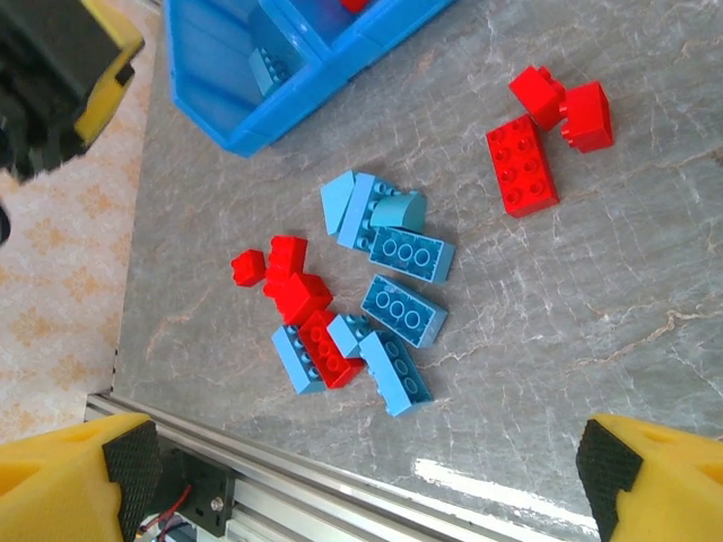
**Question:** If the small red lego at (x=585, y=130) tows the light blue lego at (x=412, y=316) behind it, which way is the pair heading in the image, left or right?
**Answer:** Right.

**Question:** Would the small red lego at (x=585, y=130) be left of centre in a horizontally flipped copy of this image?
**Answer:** Yes.

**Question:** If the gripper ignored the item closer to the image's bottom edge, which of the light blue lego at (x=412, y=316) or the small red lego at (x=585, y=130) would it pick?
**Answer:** The small red lego.

